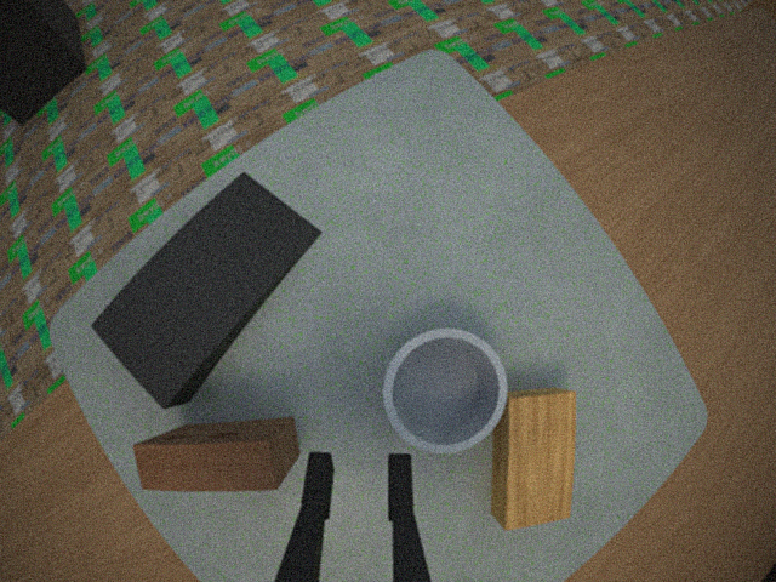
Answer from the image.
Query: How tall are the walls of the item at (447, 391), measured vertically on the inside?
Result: Around 35 millimeters.
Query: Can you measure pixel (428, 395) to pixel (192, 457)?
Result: Around 146 millimeters.
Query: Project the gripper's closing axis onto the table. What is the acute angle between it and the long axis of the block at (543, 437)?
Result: Around 89 deg.
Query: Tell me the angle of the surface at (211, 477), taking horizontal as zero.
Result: Around 0 deg.
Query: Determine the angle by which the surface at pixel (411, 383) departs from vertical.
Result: Around 90 deg.
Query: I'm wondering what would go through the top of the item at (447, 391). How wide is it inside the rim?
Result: Around 61 millimeters.
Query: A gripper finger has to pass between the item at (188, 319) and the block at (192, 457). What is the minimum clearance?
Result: Around 15 millimeters.
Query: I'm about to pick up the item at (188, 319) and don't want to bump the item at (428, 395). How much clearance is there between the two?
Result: Around 88 millimeters.
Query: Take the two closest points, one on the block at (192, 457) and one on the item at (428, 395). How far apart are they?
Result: Around 59 millimeters.
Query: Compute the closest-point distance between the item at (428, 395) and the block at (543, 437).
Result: Around 5 millimeters.
